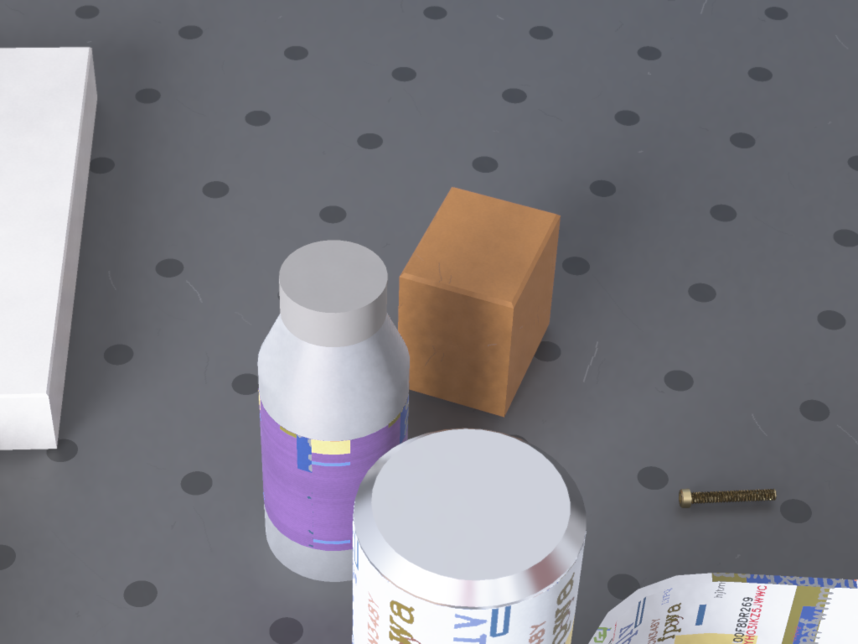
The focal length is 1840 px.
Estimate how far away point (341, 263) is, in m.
0.513
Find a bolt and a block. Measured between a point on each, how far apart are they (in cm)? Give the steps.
Bolt: pixel (724, 496), depth ≈ 59.1 cm
Block: pixel (478, 299), depth ≈ 58.7 cm
Offset across the image ≈ 10.1 cm
Depth offset = 59.1 − 58.7 = 0.4 cm
Straight-line distance = √(offset across the image² + depth offset²) = √(10.1² + 0.4²) = 10.1 cm
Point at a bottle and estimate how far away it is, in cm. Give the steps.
Pixel: (328, 402)
Edge pixels: (260, 410), (407, 410)
Size in pixels = 407 − 260 = 147 px
Actual size ≈ 4.3 cm
Distance = focal length × actual size ÷ size in pixels = 1840 × 4.3 ÷ 147 = 53.8 cm
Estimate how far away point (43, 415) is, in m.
0.591
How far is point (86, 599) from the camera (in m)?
0.560
